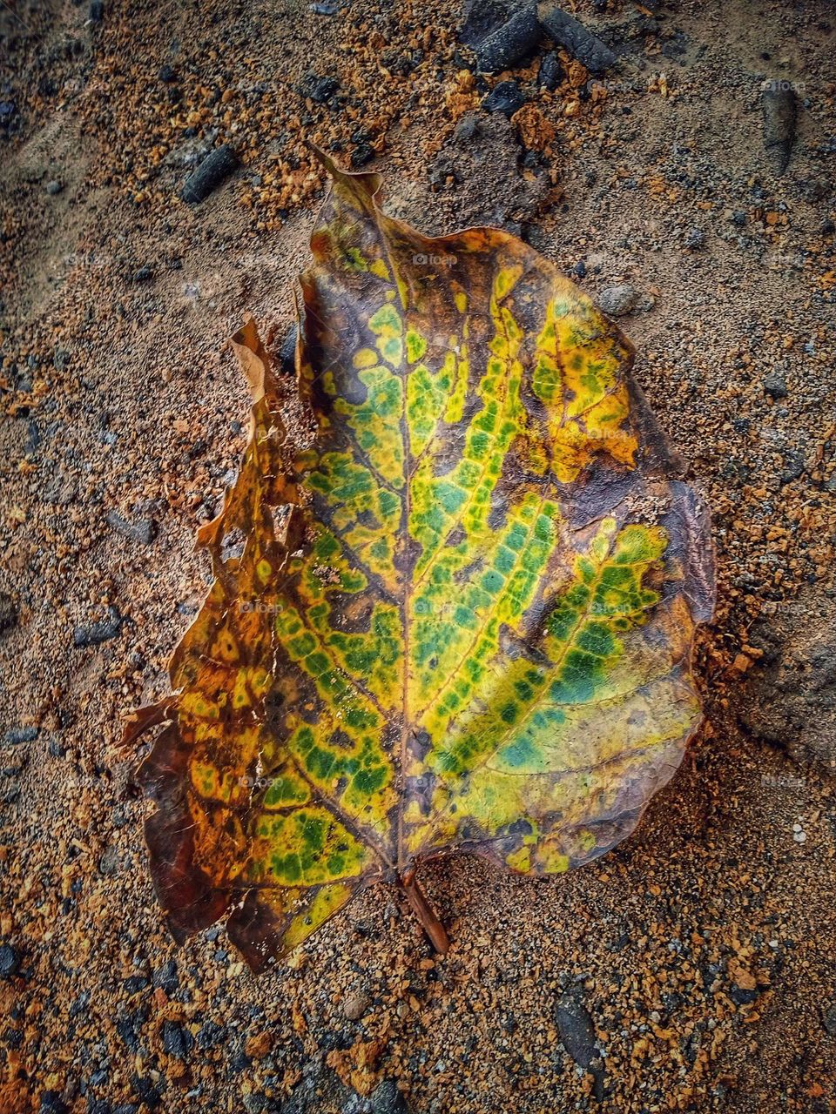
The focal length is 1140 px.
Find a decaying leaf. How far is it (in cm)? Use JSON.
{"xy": [429, 595], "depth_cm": 20.3}
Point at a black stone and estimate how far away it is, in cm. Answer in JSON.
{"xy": [779, 122], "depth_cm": 23.9}
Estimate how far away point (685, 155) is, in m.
0.24
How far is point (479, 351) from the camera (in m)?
0.20
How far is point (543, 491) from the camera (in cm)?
19.9
